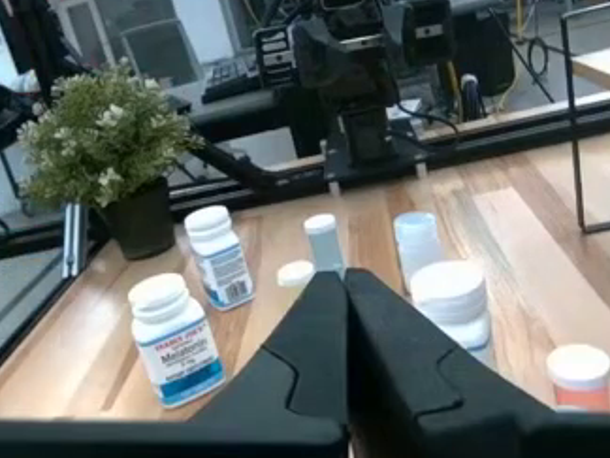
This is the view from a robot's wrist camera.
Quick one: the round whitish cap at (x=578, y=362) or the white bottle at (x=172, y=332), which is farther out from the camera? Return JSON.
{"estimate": "white bottle"}

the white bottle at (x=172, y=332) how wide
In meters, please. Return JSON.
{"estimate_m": 0.048}

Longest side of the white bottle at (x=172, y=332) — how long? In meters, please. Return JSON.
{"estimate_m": 0.090}

